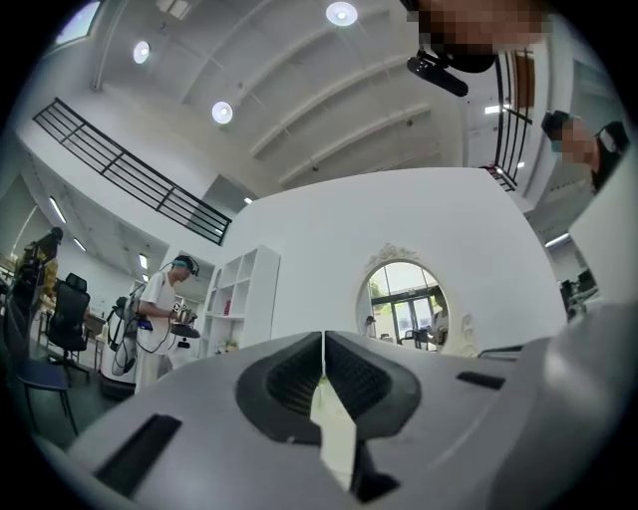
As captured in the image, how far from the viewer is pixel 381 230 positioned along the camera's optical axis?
93.1cm

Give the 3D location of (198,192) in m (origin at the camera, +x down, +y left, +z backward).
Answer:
(-1.553, 2.972, -2.954)

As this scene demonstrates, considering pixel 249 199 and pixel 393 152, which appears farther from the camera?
pixel 249 199

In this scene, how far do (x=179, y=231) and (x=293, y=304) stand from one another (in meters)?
2.912

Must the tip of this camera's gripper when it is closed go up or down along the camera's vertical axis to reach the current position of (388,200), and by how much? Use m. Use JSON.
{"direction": "up", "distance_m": 0.452}

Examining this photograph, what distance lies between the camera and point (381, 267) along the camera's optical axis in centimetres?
82.6

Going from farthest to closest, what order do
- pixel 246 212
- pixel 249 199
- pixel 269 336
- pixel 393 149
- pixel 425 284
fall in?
pixel 249 199 → pixel 393 149 → pixel 246 212 → pixel 269 336 → pixel 425 284

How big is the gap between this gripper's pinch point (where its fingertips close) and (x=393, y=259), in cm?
76.6

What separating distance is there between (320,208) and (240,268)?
957 mm

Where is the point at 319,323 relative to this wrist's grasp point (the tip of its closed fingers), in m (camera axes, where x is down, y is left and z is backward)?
(0.377, 0.009, -0.793)

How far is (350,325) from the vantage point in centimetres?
75.0

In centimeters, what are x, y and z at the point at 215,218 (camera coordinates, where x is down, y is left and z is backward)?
(-89.6, 250.8, -316.0)

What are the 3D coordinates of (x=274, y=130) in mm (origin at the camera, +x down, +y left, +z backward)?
(-3546, 1275, -3445)

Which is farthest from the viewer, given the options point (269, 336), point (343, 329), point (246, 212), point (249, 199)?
point (249, 199)

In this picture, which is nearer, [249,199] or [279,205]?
[279,205]

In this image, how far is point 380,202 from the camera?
1.034m

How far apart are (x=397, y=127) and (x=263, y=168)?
4376mm

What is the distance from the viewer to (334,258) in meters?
1.058

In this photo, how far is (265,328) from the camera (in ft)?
3.578

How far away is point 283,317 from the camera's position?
3.605 ft

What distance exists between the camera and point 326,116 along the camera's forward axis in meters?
3.126

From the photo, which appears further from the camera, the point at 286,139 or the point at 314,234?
the point at 286,139

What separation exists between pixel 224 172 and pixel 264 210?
278.1cm

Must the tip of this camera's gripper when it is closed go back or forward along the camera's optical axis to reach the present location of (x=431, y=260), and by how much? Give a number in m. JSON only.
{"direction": "forward", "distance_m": 0.553}

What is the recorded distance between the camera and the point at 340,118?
3.143 m

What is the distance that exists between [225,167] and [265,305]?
4492mm

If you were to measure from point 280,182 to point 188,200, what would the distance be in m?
3.168
